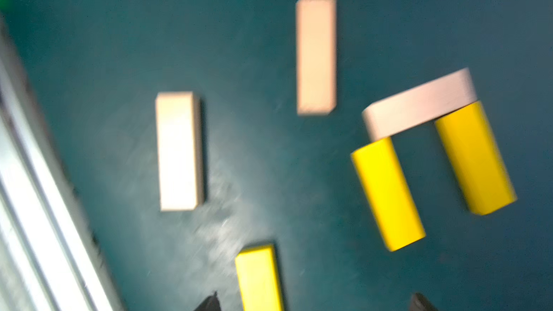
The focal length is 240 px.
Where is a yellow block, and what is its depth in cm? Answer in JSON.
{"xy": [375, 159], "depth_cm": 21.2}
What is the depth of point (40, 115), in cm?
21.4
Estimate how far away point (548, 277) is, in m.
0.238
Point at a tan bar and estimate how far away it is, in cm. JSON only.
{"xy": [315, 6], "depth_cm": 20.9}
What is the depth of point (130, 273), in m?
0.220
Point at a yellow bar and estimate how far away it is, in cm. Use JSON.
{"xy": [256, 267], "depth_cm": 20.8}
